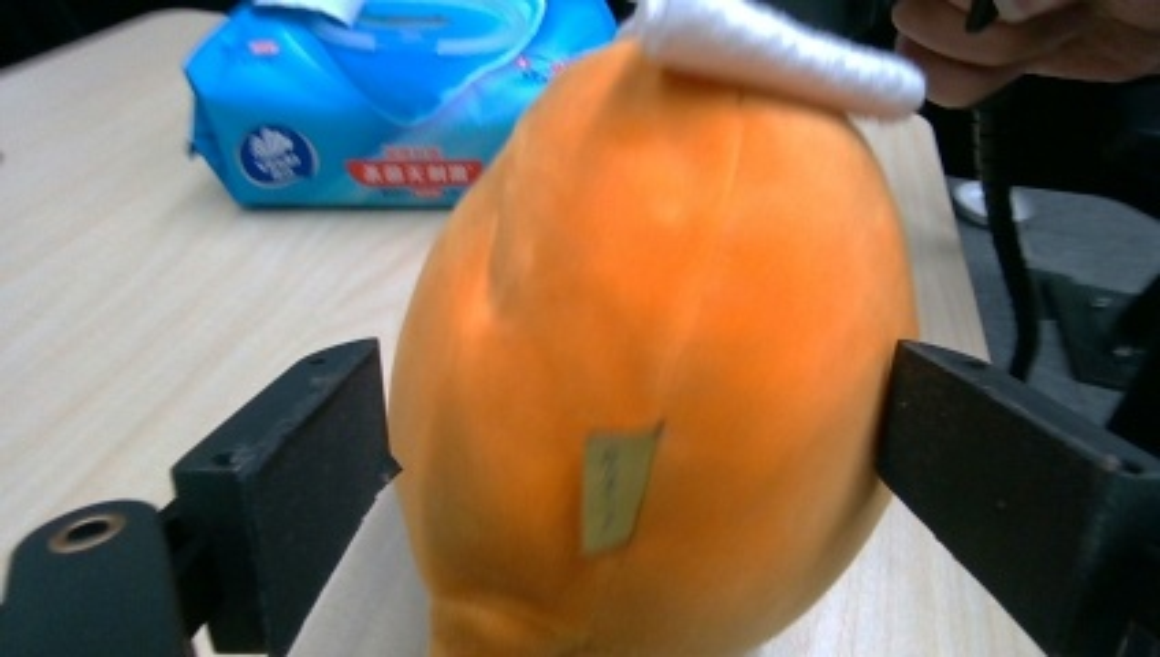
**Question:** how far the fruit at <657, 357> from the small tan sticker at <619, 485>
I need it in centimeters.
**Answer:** 1.7 centimeters

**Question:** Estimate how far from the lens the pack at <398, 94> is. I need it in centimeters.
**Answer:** 25.4 centimeters

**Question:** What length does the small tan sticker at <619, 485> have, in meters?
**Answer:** 0.016 meters

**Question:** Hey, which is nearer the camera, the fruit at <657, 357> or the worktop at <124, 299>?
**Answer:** The fruit

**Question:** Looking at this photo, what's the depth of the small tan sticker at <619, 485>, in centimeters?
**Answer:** 7.6 centimeters

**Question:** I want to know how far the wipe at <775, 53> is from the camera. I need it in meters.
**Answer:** 0.083 meters

